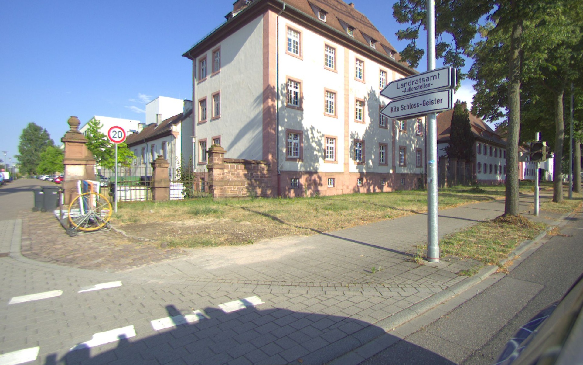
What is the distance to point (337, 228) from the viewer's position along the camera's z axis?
8655 mm

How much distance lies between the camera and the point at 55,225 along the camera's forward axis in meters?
9.35

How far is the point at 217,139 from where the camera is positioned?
23.4m

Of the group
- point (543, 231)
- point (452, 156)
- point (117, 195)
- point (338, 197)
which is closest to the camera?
point (543, 231)

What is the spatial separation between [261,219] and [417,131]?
27.3 m

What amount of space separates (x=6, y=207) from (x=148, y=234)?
12028 mm

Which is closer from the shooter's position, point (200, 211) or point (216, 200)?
point (200, 211)

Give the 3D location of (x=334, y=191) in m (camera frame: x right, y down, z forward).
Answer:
(3.48, 0.92, 22.47)

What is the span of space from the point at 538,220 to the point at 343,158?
1369 cm

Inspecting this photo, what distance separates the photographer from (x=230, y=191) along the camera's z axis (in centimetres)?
1632

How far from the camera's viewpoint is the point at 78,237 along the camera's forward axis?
7.78 metres

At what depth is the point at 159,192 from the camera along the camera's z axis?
45.3 feet

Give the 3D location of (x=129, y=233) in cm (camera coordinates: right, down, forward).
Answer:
(-408, 136, 779)

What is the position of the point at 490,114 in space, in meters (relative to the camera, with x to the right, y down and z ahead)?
(13.79, -4.23, 20.50)

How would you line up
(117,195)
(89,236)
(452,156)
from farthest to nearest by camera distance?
1. (452,156)
2. (117,195)
3. (89,236)

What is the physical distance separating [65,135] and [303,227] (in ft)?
32.3

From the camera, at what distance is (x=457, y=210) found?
12855 millimetres

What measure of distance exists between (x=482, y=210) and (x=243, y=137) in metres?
14.1

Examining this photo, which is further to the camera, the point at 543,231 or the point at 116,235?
the point at 543,231

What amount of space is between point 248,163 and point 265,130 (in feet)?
8.39

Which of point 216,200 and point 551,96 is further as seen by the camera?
point 551,96

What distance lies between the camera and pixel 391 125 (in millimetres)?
28287

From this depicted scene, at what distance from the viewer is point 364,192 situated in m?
21.6
